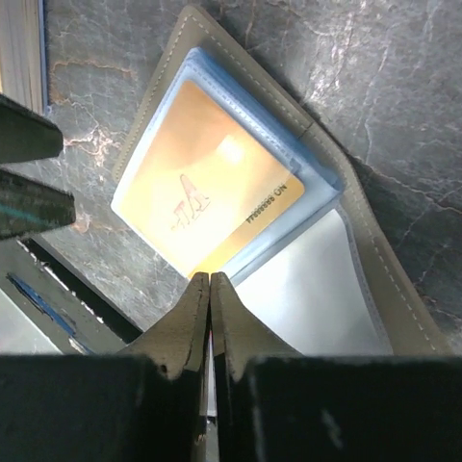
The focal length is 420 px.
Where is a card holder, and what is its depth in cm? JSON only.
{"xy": [401, 320], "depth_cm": 14.3}
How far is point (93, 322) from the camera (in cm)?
34.2
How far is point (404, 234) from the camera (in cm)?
13.5
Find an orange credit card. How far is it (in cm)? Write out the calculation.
Position in the image: (206, 188)
Endpoints: (150, 143), (251, 238)
Size in pixels = √((251 - 150)² + (238 - 143)²) = 139 px
True size ≈ 5.4 cm
Depth = focal length · true size / size in pixels = 420 · 5.4 / 139 = 16.3 cm
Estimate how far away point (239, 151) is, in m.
0.141
